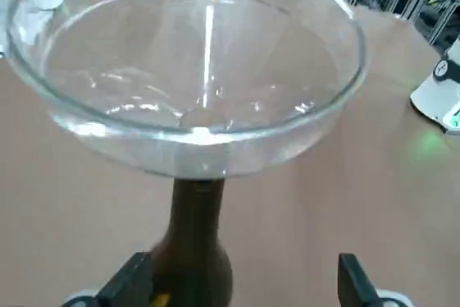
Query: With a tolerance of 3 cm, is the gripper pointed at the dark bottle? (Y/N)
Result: N
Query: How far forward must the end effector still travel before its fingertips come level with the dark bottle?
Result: Approx. 7.1 cm.
